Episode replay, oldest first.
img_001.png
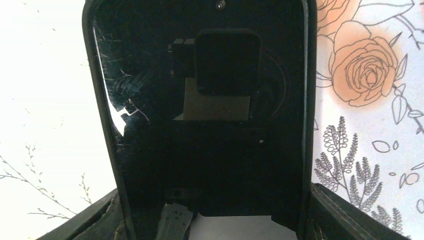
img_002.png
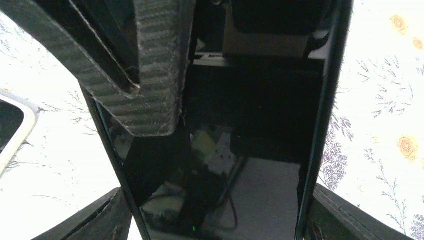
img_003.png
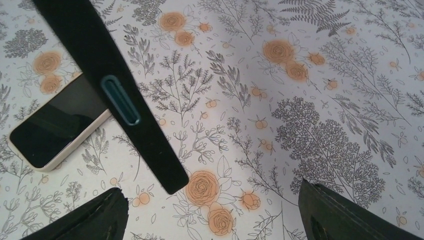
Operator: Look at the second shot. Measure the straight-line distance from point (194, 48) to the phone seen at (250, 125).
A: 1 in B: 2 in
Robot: A: 1 in
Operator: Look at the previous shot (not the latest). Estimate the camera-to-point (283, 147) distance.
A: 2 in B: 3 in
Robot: B: 3 in
